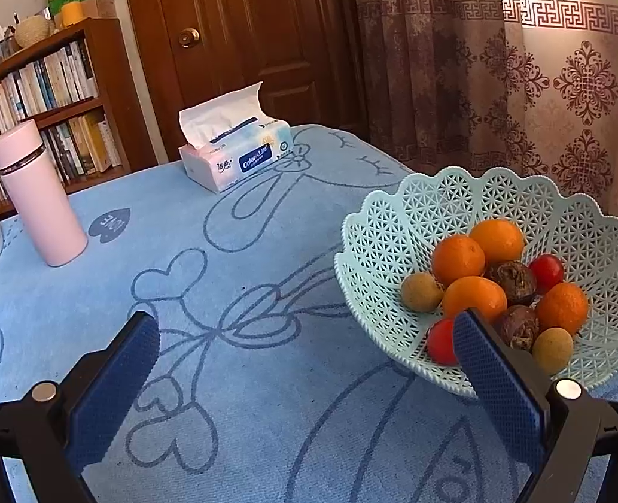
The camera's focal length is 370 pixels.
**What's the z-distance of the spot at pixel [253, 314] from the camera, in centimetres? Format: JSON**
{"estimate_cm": 26.9}

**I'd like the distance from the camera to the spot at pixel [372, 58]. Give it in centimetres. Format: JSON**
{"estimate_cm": 93.9}

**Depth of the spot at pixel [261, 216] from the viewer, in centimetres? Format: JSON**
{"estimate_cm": 36.9}

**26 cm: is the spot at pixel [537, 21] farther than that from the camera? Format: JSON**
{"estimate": true}

